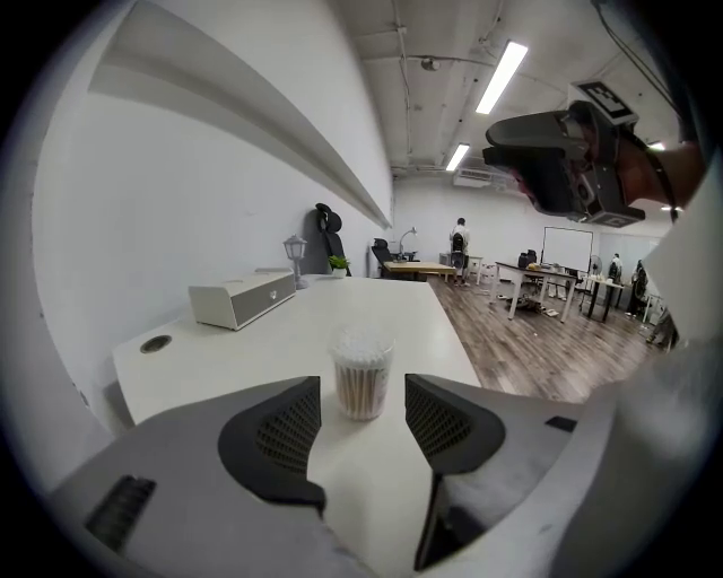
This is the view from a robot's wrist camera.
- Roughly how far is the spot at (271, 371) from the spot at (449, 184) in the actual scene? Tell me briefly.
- Close to 241.1 inches.
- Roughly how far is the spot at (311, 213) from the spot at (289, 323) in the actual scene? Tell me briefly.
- Close to 34.6 inches.
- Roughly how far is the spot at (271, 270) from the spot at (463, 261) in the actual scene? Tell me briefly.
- Close to 166.4 inches.
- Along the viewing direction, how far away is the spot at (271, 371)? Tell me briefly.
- About 7.5 inches.
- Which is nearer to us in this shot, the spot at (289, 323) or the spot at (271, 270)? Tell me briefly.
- The spot at (289, 323) is in front.
